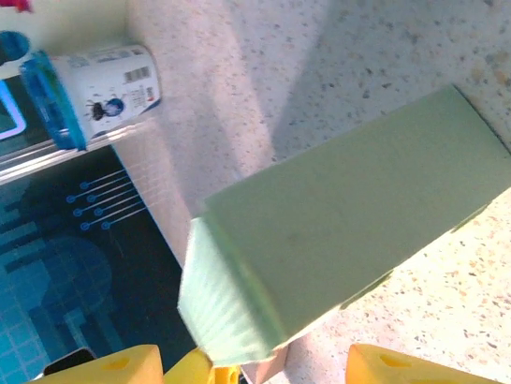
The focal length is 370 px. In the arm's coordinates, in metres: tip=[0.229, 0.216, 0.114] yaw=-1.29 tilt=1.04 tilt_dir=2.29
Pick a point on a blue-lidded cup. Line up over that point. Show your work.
Blue-lidded cup: at (97, 89)
Where the gripper would land: (498, 204)
Gap right in the picture ≈ -0.314 m
Gap up in the picture ≈ -0.067 m (as if seen from straight overhead; perspective puts the point's pixel above the landing spot)
Picture right, in the arm's axes = (cos(yaw), sin(yaw)) = (cos(-1.29), sin(-1.29)) = (0.277, -0.961)
Picture up, in the arm's axes = (-sin(yaw), cos(yaw)) = (0.961, 0.277)
Move = gap right × picture right + gap up × picture up = -0.314 × (0.277, -0.961) + (-0.067) × (0.961, 0.277) = (-0.151, 0.283) m
Target = tip + move = (0.229, 0.216) + (-0.151, 0.283) = (0.078, 0.499) m
Length of the move = √((-0.151)² + 0.283²) = 0.321 m
Already lined up (within 0.02 m)? 0.321 ≥ 0.02, so no
